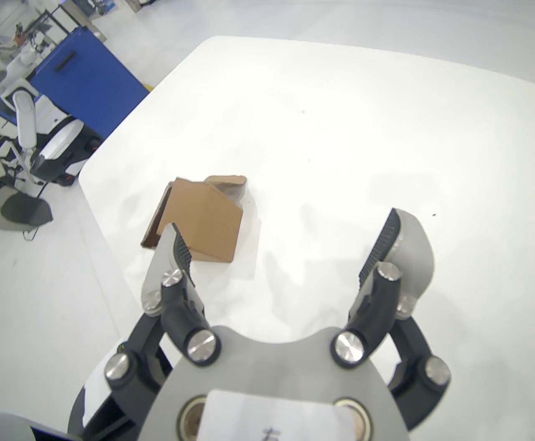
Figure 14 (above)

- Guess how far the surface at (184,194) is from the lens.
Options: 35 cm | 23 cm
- 23 cm
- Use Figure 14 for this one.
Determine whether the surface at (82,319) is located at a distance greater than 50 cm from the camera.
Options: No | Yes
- Yes
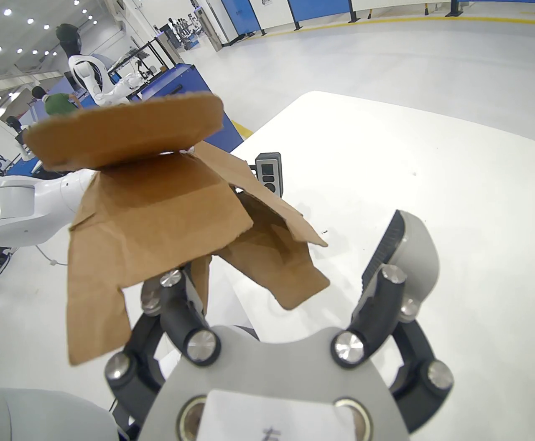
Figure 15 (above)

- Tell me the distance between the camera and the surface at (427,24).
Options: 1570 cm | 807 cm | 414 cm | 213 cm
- 213 cm
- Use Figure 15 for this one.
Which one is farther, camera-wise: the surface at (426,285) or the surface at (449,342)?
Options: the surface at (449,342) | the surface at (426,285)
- the surface at (449,342)
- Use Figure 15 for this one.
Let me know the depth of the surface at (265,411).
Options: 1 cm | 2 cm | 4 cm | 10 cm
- 4 cm
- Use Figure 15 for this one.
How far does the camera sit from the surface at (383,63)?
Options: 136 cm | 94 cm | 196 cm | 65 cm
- 196 cm
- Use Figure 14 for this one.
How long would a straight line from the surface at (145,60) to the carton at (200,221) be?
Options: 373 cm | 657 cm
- 373 cm
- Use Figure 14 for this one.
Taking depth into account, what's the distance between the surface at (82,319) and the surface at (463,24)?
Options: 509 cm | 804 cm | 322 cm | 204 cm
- 322 cm
